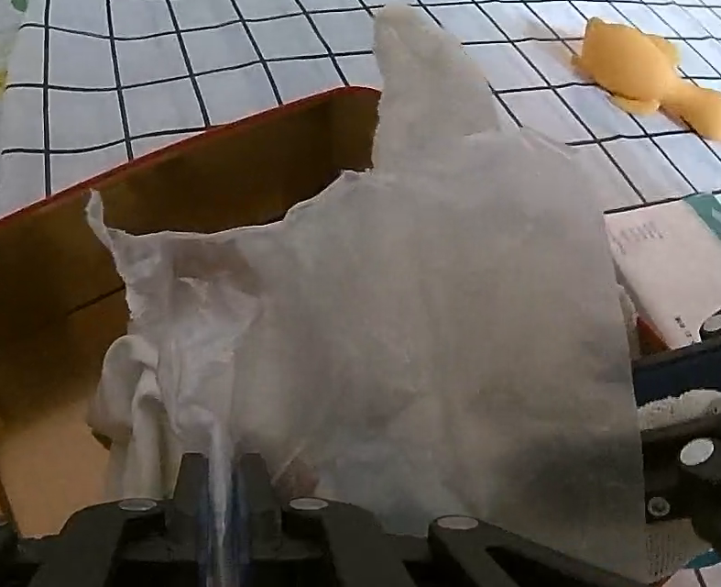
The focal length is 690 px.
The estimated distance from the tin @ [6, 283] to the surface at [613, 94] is 336mm.
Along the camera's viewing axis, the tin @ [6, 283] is 201mm out.
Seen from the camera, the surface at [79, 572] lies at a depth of 75mm.
